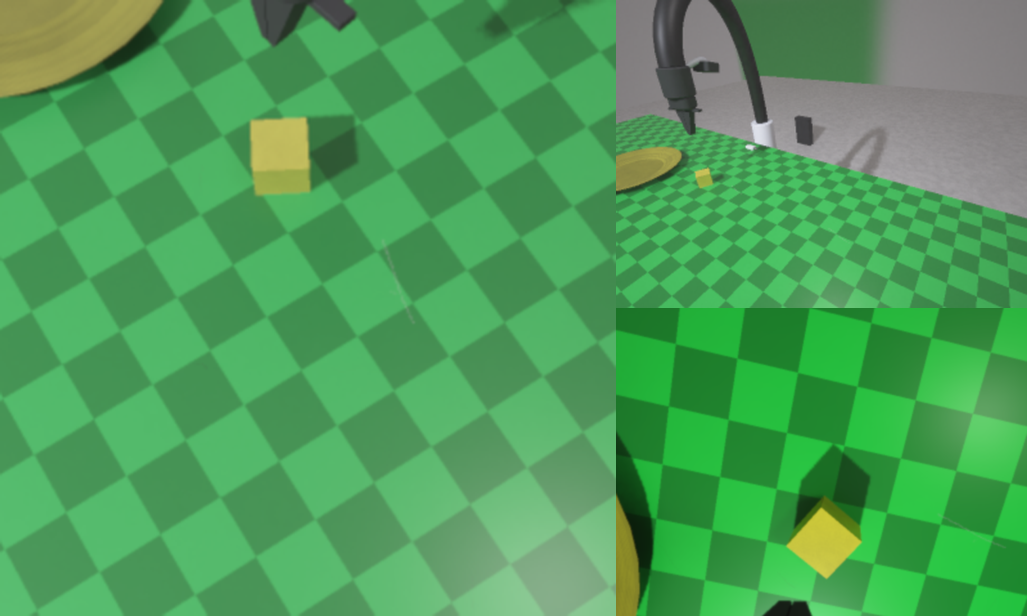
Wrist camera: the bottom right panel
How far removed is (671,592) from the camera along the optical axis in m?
0.295

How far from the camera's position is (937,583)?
28.0 centimetres

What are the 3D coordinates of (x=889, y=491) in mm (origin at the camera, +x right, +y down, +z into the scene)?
(47, 21, 273)

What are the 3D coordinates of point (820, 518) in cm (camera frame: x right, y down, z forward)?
(0.0, 3.6, 24.5)

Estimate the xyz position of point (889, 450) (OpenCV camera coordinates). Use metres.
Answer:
(0.046, -0.007, 0.269)

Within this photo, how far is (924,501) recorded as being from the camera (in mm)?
272

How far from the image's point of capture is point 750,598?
291mm

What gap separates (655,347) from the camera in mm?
271

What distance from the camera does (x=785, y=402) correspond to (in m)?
0.270

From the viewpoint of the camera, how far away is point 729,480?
0.918 ft

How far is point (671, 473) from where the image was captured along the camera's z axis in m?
0.282

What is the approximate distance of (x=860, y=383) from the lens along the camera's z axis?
0.265 m
